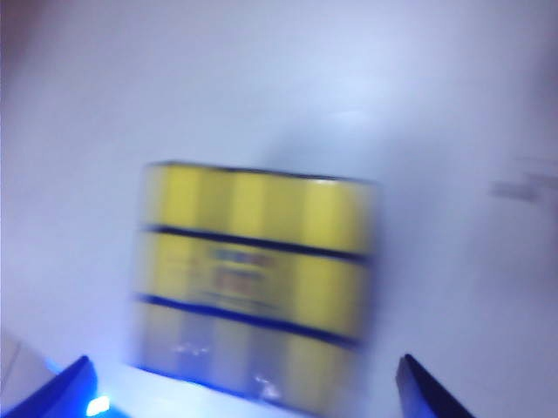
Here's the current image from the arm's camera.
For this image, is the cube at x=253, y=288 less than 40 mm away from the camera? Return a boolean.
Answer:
false
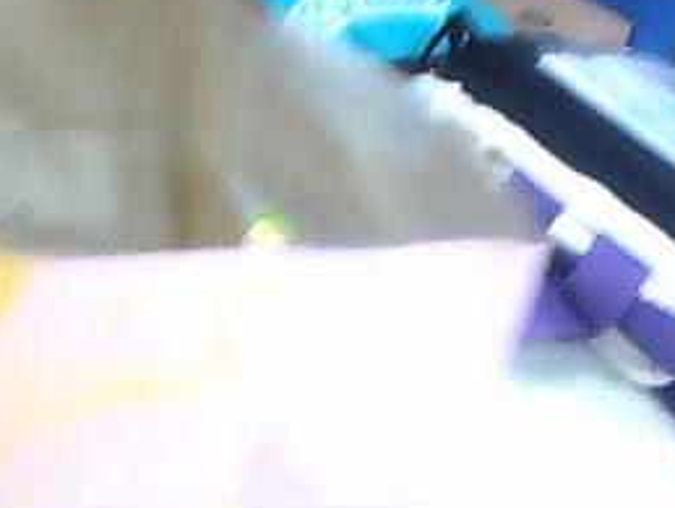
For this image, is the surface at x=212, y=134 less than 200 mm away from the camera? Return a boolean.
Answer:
false
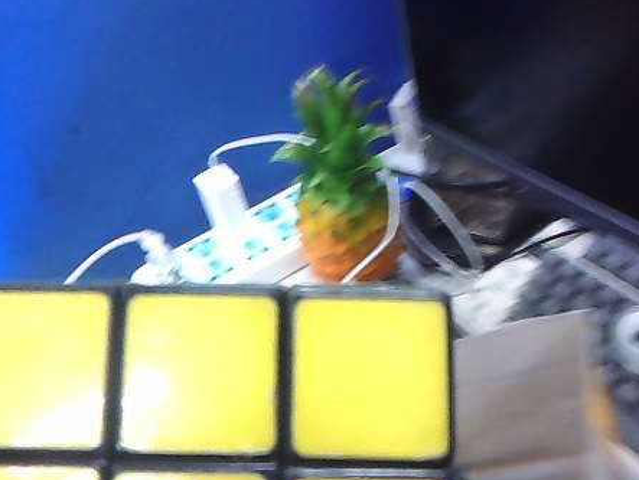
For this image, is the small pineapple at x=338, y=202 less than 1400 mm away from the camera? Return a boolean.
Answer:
true
